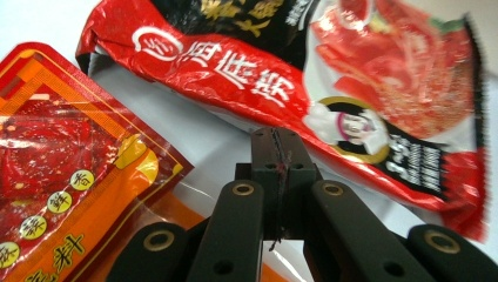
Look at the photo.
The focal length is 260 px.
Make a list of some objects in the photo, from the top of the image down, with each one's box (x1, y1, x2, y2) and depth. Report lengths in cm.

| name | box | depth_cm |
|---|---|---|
| red hotpot seasoning packet | [76, 0, 486, 240] | 13.7 |
| orange seasoning packet | [0, 42, 193, 281] | 10.7 |

